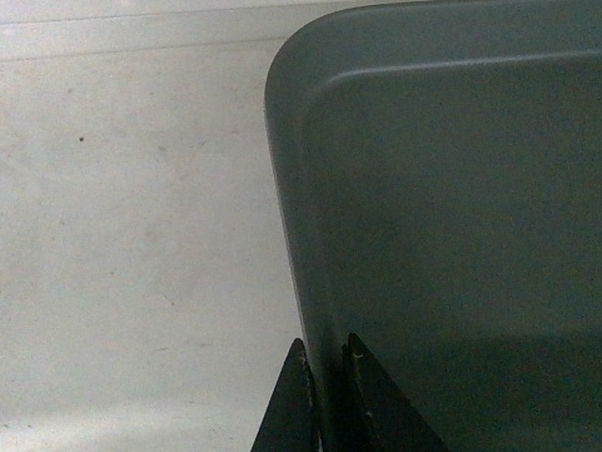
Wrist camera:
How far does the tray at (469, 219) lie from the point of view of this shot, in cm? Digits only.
12.5
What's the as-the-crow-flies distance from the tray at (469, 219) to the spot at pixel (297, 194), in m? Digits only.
0.043
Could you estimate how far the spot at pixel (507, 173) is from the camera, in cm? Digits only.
13.3
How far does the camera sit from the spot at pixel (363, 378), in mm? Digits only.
82
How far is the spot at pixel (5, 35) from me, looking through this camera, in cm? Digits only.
28.8
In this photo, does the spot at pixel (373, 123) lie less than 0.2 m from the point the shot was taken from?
Yes.
